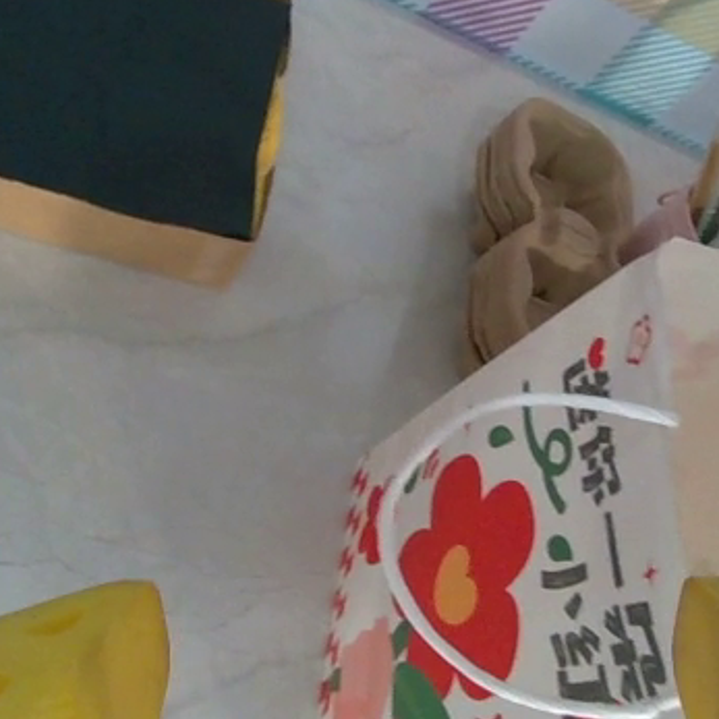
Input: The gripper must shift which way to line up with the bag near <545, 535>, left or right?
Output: Right.
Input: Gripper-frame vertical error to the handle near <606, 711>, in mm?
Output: 119mm down.
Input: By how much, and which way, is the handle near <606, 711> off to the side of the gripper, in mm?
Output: 51mm right.
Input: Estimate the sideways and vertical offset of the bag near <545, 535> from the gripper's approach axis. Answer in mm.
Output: 47mm right, 127mm down.
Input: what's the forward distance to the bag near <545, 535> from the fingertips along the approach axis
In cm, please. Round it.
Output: 16cm.
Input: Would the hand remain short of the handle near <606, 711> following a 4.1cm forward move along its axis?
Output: Yes.
